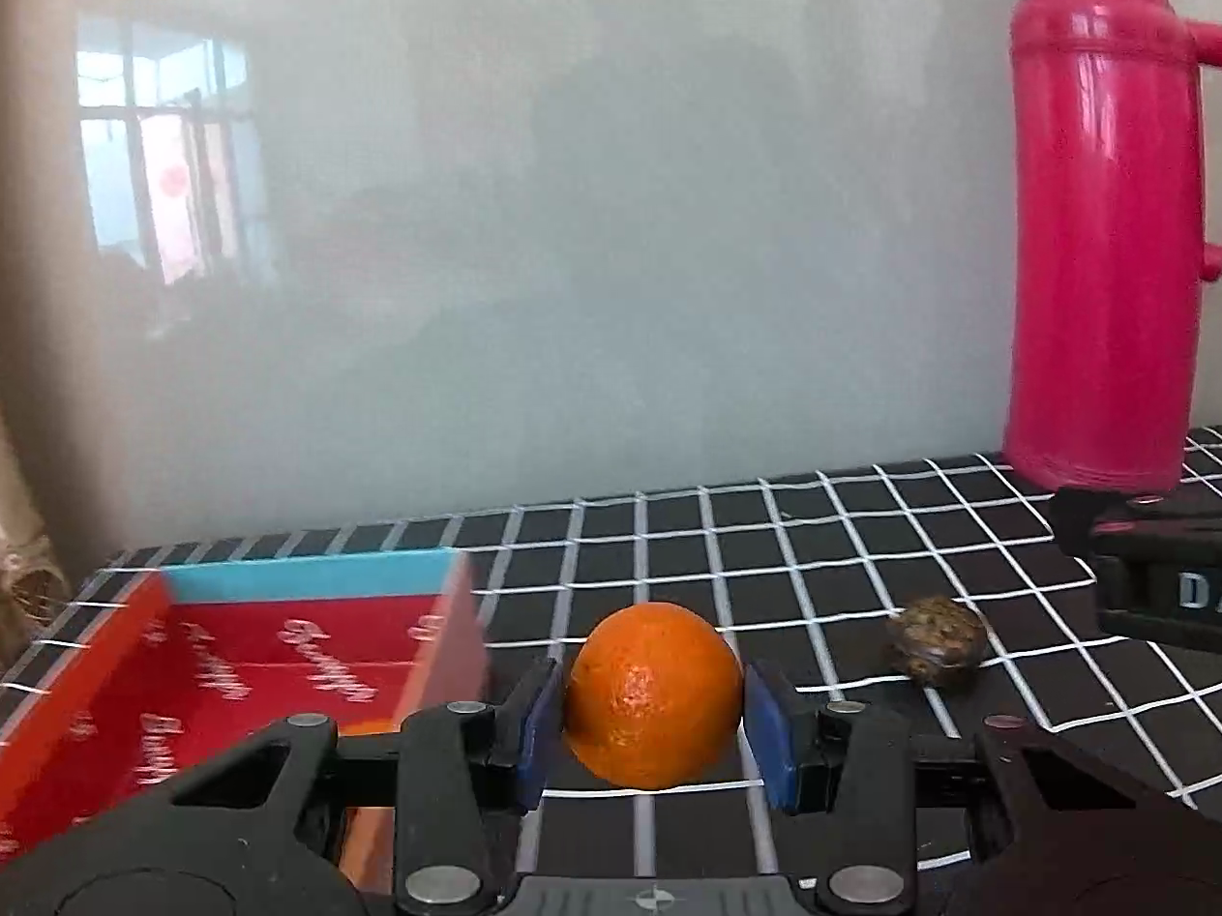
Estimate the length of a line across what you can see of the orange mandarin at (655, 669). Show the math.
Actual size ≈ 3.9 cm
Endpoints: (647, 791), (660, 601)
Apparent size = √((660 − 647)² + (791 − 601)²) = 190 px
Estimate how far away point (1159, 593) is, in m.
0.116
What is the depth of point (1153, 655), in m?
0.270
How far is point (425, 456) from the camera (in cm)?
49.3
